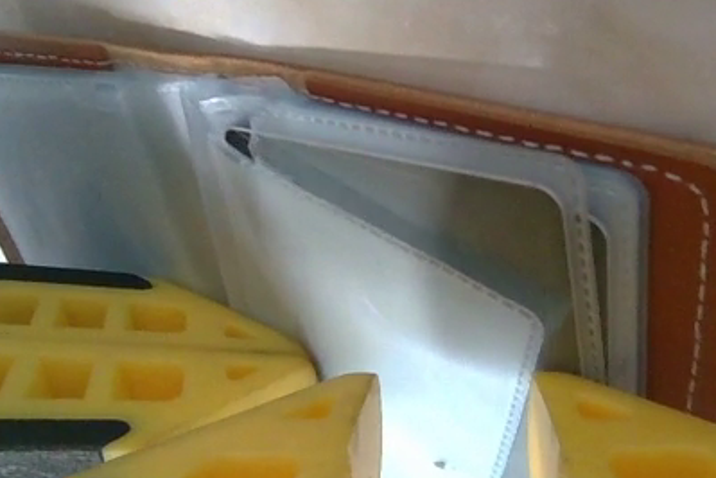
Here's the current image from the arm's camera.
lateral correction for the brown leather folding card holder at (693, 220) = right
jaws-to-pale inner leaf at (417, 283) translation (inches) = left 0.2, up 0.4 and forward 0.5
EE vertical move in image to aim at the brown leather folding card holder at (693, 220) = up
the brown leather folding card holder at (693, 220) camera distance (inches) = 3.0
